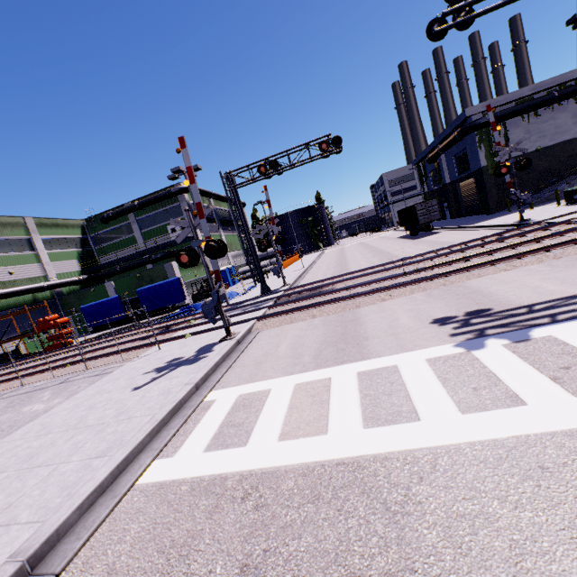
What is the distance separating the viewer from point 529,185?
95.8ft

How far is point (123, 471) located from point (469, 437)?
549 centimetres

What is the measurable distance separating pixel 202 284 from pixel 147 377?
25065mm

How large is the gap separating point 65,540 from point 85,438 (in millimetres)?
2827

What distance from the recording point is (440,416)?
165 inches

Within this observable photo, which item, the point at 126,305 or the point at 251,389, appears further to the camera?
the point at 126,305

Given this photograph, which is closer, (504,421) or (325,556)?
(325,556)

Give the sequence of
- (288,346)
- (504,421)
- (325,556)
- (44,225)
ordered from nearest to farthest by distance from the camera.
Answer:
(325,556) → (504,421) → (288,346) → (44,225)

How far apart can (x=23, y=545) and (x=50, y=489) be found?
3.98 feet

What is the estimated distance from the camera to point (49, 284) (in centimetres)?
3297

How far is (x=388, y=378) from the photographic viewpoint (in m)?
5.59

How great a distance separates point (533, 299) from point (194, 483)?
8415 mm

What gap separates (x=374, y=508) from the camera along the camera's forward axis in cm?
312

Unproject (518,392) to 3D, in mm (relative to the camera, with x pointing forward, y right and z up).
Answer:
(4184, 3340, -1510)

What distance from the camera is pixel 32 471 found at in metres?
5.55

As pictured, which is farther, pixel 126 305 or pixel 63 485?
pixel 126 305

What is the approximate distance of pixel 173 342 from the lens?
45.2 ft

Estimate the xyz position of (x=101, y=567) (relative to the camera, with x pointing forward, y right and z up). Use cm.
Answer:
(340, -221, -329)

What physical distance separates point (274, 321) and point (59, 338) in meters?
23.8

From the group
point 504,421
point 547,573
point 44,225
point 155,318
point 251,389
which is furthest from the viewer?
point 44,225

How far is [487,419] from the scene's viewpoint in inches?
152

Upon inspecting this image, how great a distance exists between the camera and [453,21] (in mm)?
9336

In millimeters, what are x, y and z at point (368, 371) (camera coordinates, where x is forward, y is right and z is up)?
(6062, 1677, -1752)
